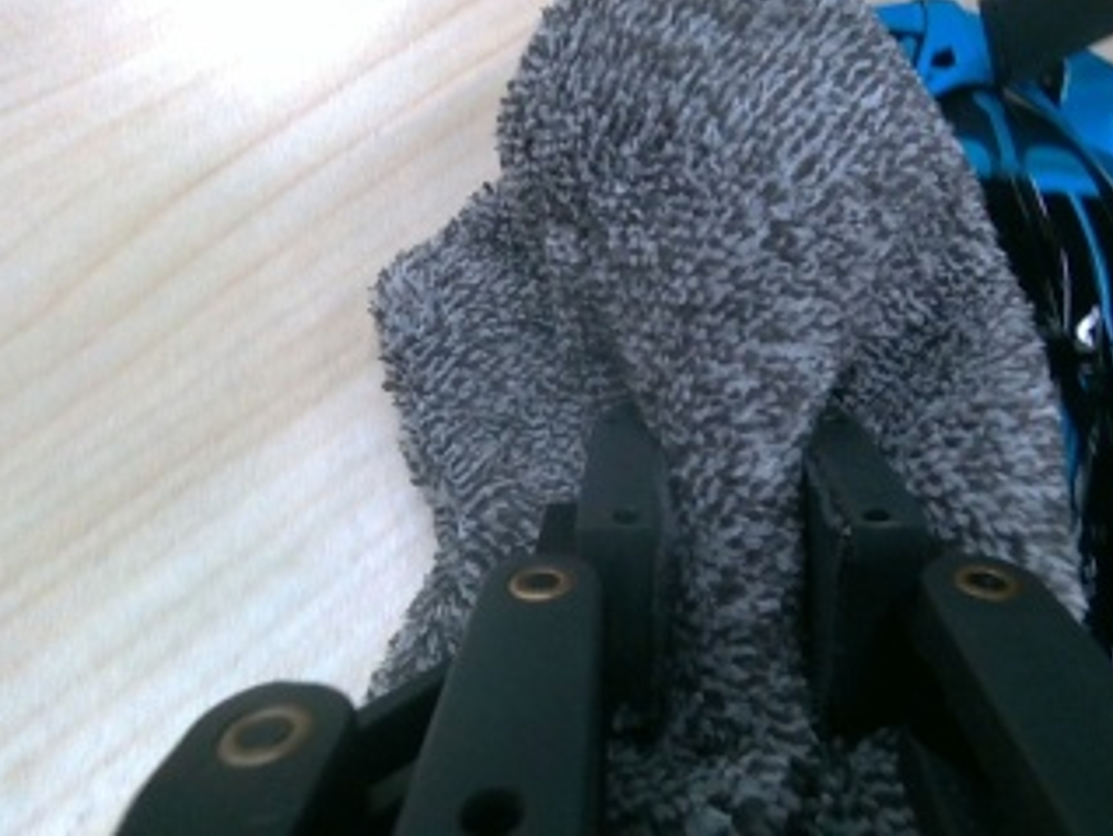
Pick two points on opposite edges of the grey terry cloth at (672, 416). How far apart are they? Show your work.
Real size ≈ 8.1 cm
Endpoints: (404, 416), (1062, 416)
Apparent size = 1062 - 404 = 658 px
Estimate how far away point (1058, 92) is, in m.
0.145
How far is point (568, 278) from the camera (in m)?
0.088
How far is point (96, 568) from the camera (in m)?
0.113
